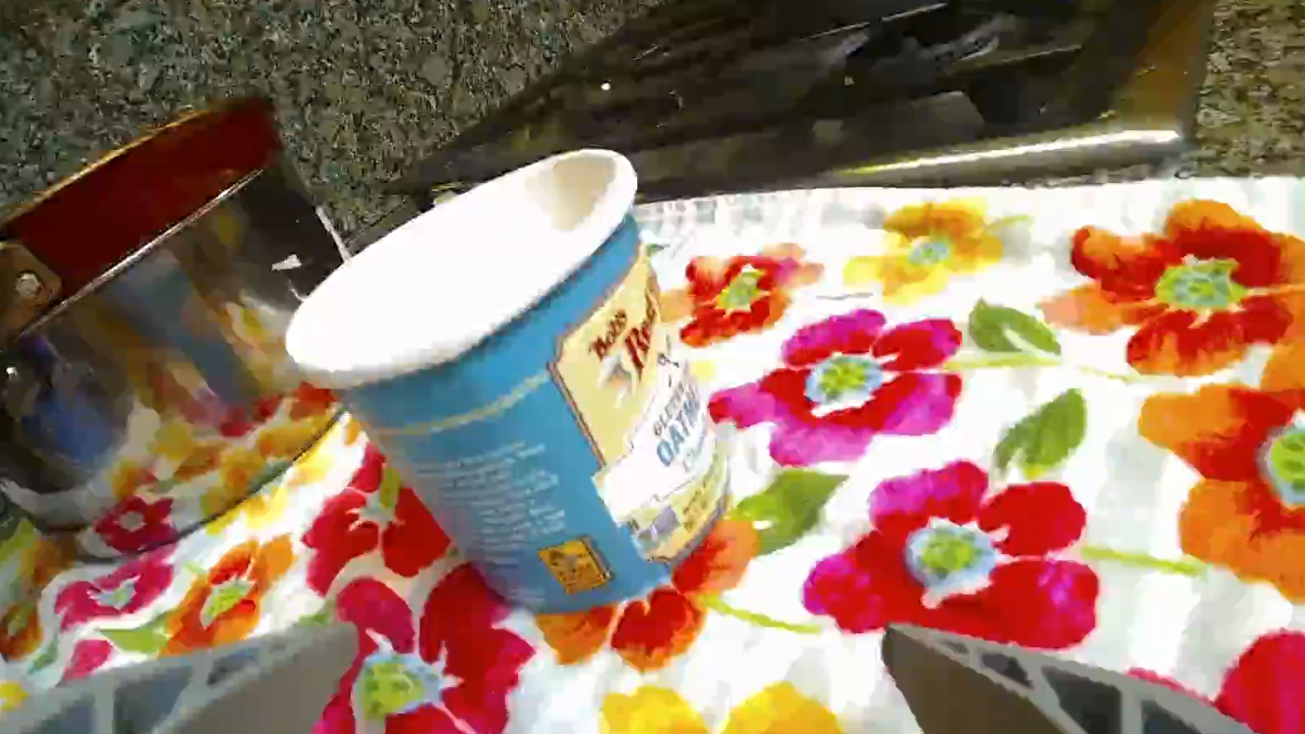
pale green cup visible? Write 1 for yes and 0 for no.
0
Locate an upright cup and estimate the distance from the camera (cm). If it isn't there, say 'not visible'.
531,383, 15 cm
